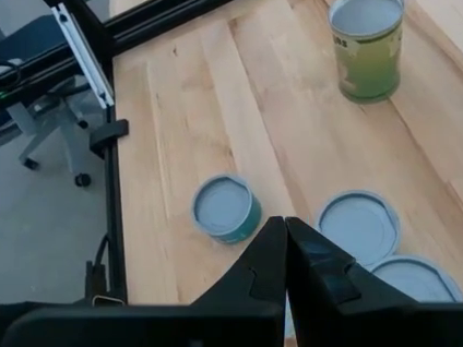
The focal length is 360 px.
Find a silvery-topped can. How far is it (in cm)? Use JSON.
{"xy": [367, 10], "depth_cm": 32.3}
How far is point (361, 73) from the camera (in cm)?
35.4
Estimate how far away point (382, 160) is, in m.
0.354
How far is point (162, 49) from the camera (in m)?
0.550
